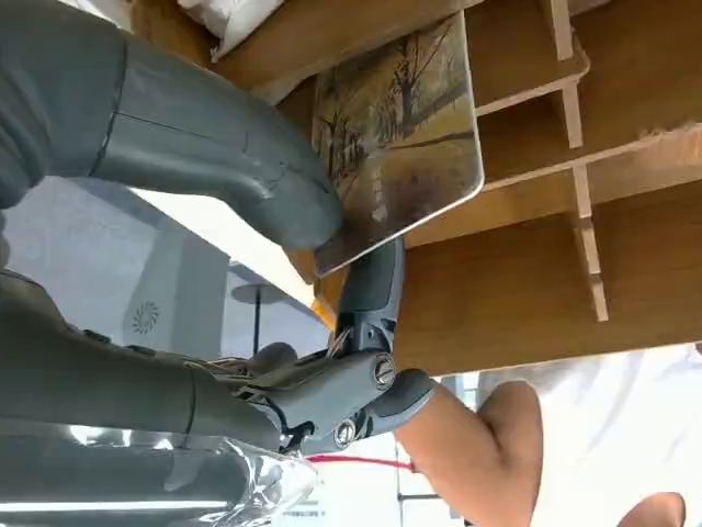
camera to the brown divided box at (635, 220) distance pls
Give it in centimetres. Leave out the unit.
19.1

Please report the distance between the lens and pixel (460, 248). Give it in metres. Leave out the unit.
0.218

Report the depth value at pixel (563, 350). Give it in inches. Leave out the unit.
7.1

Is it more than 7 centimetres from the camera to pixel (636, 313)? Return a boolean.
true

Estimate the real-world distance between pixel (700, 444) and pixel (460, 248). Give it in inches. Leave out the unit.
27.5

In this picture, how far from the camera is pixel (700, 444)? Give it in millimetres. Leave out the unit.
687

